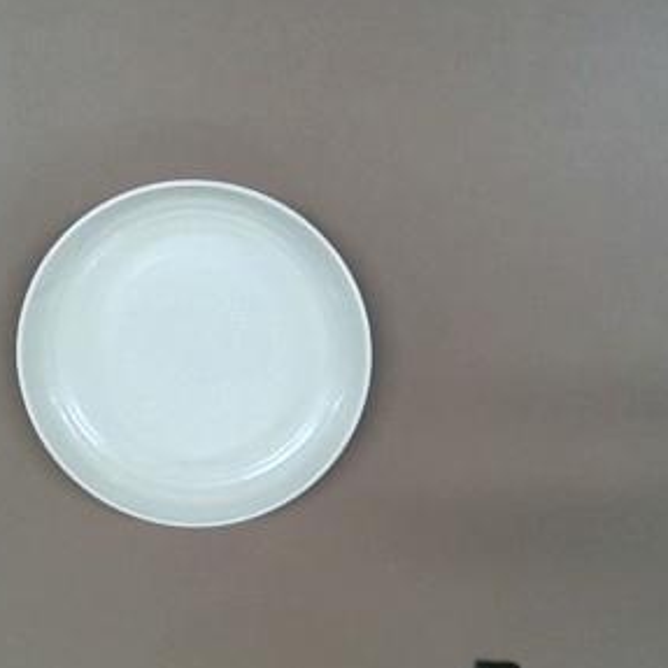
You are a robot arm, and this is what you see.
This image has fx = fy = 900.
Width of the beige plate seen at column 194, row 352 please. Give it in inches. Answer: About 7.9in
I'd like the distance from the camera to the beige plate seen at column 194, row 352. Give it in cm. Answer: About 52.4cm
